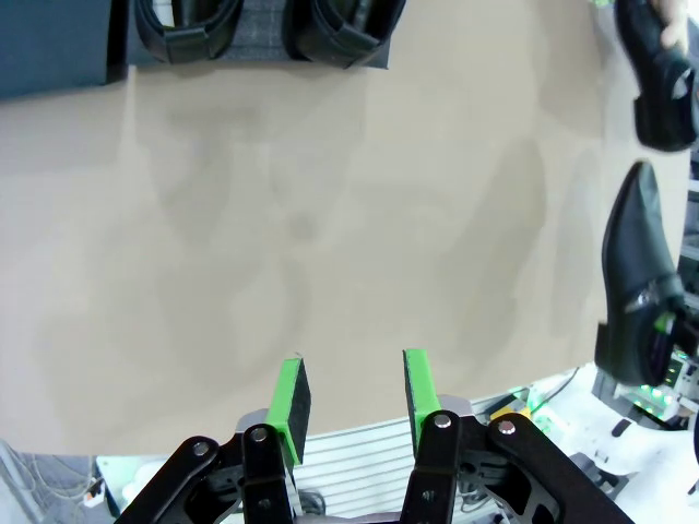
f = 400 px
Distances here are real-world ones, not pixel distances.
The direct distance between the spot at pixel x=227, y=169 and the spot at pixel x=134, y=264 works out to 12.8 cm.
Measured from the camera, the closer of the spot at pixel x=580, y=212 and the spot at pixel x=227, y=169 is the spot at pixel x=227, y=169.
From the lens, the spot at pixel x=581, y=246 is about 51.9 cm away.
The nearer to the camera, of the spot at pixel x=306, y=317 and the spot at pixel x=134, y=264, is the spot at pixel x=134, y=264.
The distance separating the spot at pixel x=15, y=201 and the spot at pixel x=306, y=317 is roughly 33.0 cm.
The distance from the spot at pixel x=580, y=212 to the spot at pixel x=581, y=246 is 5.2 cm.
In this photo, of the spot at pixel x=655, y=272 and the spot at pixel x=15, y=201, the one closer to the camera is the spot at pixel x=15, y=201.
